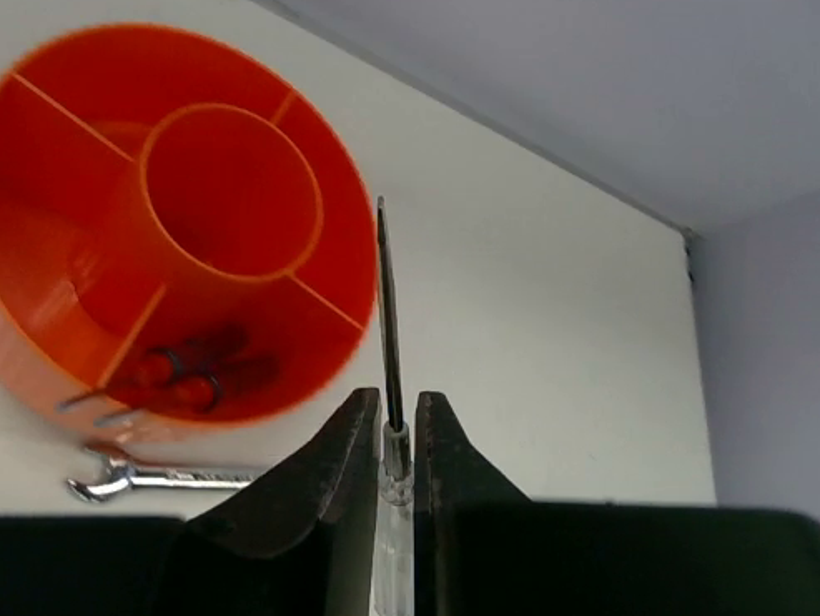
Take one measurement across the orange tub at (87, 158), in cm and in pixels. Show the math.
Actual span ~ 14.7 cm
Opposite edges: (161, 27), (161, 438)
Span in the image = 438 - 27 = 411 px
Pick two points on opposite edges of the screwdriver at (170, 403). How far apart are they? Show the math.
Actual span ~ 7.2 cm
Opposite edges: (103, 427), (277, 366)
Span in the image = sqrt((277 - 103)**2 + (427 - 366)**2) = 184 px
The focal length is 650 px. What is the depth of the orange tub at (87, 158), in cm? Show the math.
Depth = focal length * actual span / span in the image = 650 * 14.7 / 411 = 23.2 cm
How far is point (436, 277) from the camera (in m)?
0.43
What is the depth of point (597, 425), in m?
0.50
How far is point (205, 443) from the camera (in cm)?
30.3
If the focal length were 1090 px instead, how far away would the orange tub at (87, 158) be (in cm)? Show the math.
Depth = focal length * actual span / span in the image = 1090 * 14.7 / 411 = 39.0 cm
